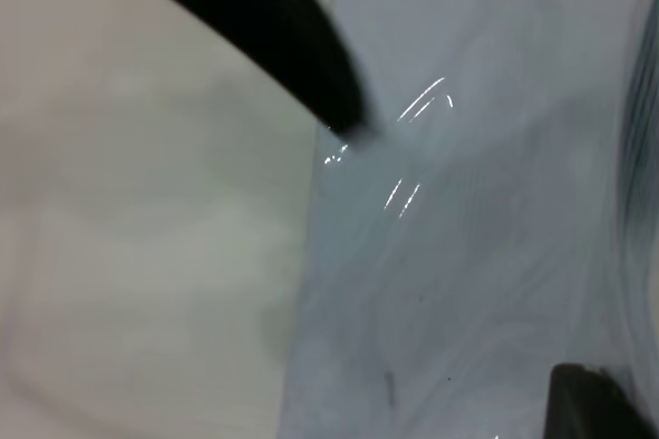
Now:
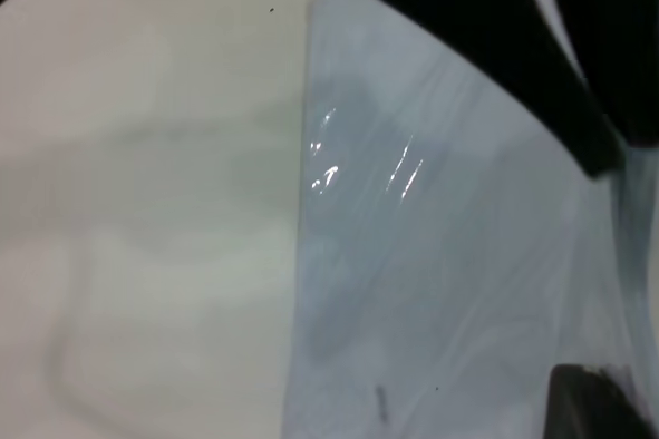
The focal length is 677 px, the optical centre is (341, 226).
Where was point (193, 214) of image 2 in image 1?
[166, 193]
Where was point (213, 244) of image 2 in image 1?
[187, 224]
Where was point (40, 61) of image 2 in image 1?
[10, 36]
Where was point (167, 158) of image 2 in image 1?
[140, 136]
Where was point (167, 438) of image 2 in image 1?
[139, 419]
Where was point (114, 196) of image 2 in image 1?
[85, 175]
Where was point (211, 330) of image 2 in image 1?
[184, 311]
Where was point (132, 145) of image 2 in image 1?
[104, 123]
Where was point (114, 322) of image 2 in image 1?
[85, 303]
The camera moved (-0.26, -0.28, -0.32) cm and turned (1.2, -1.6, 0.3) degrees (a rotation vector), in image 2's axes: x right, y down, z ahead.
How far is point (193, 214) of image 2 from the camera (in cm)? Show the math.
In image 1: (166, 193)
Lens distortion: small
With the camera's turn undone = (166, 193) rotated by (-1.2, 1.6, -0.3) degrees = (186, 208)
Parallax in x = 186 - 193 = -7 px, too small to triangulate
Depth by eye: about 33.7 cm
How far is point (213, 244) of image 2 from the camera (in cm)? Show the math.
In image 1: (187, 224)
Lens distortion: small
With the camera's turn undone = (187, 224) rotated by (-1.2, 1.6, -0.3) degrees = (207, 239)
Parallax in x = 207 - 213 = -6 px, too small to triangulate
Depth by eye: about 32.7 cm
